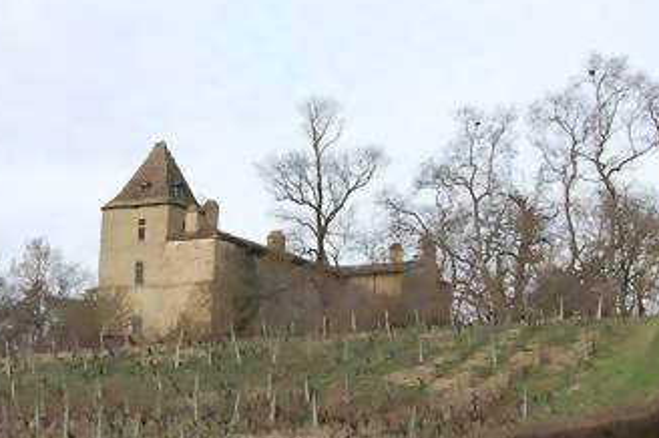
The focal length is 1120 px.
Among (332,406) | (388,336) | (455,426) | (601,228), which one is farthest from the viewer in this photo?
(601,228)

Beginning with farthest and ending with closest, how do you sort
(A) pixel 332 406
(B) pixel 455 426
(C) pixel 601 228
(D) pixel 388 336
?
(C) pixel 601 228 > (D) pixel 388 336 > (A) pixel 332 406 > (B) pixel 455 426

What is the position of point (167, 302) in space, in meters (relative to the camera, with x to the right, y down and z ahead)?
(-9.66, 4.98, 66.66)

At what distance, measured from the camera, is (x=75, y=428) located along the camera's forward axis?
89.8ft

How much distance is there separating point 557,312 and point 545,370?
15.5 meters

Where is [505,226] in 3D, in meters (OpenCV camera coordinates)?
(8.53, 0.39, 56.44)

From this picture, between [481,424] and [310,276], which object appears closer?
[481,424]

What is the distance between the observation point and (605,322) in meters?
43.0

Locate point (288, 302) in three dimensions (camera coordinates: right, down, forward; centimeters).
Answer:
(-226, 459, 6193)

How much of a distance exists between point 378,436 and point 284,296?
38.8 m

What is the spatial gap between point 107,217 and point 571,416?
4776 centimetres

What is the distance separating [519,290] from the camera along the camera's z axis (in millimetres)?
55418

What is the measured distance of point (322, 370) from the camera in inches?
1578

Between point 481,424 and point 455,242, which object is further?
point 455,242

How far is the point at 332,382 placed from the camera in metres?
37.9

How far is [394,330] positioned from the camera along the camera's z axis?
47068mm

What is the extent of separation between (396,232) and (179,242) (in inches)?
576

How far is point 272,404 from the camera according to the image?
28.9 m

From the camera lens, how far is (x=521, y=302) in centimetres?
5542

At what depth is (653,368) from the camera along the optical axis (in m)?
36.4

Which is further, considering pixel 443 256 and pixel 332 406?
pixel 443 256

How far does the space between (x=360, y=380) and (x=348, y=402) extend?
19.3 ft

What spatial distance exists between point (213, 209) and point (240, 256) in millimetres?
4192
